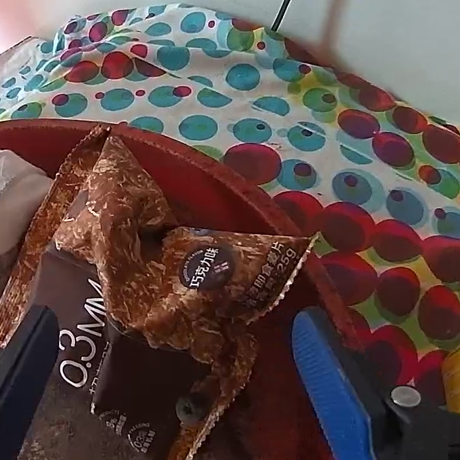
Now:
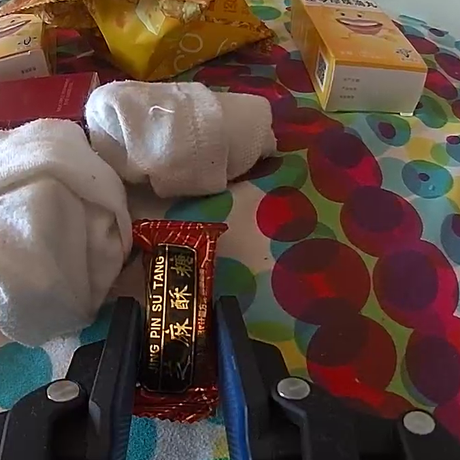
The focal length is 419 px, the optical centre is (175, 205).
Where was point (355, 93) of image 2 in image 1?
out of view
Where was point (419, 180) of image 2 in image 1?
out of view
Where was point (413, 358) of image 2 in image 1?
out of view
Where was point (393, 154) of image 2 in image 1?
out of view
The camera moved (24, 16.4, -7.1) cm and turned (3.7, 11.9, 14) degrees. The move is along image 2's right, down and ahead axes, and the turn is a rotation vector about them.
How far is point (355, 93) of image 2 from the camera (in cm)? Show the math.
In image 1: out of view, so can't triangulate
Depth by eye ≈ 18.0 cm
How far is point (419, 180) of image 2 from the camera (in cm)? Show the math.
In image 1: out of view, so can't triangulate
Depth by eye ≈ 16.0 cm
